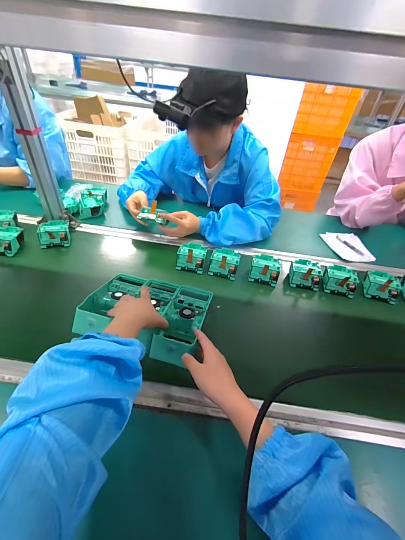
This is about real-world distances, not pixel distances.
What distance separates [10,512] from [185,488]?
0.239 meters

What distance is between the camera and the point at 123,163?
4.949ft

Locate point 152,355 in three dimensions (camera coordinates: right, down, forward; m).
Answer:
(-0.092, 0.156, 0.464)

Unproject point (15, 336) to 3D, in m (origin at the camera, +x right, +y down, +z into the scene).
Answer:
(-0.371, 0.131, 0.501)

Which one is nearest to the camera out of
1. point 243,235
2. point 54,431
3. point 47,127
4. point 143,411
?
point 54,431

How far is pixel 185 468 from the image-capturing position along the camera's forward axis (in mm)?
353

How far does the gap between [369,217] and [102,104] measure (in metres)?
1.660

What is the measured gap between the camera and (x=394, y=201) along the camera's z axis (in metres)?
0.733

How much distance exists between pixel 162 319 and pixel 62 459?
10.37 inches

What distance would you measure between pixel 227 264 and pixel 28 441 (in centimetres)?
51.5

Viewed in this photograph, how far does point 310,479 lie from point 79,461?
247 mm

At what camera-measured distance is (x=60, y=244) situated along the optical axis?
69.4 centimetres

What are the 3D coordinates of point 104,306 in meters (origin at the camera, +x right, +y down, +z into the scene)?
(-0.210, 0.077, 0.540)

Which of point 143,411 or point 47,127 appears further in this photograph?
point 47,127

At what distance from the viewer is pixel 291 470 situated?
0.286m

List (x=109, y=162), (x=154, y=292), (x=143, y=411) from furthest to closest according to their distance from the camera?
1. (x=109, y=162)
2. (x=154, y=292)
3. (x=143, y=411)

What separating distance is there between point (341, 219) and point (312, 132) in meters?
1.066

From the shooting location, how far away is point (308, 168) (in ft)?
5.825

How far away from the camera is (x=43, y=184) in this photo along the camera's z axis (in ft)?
2.220

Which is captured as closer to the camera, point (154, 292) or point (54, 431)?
point (54, 431)

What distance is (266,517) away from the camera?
0.302m

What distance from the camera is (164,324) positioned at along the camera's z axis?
0.469m

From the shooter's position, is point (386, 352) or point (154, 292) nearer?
point (154, 292)
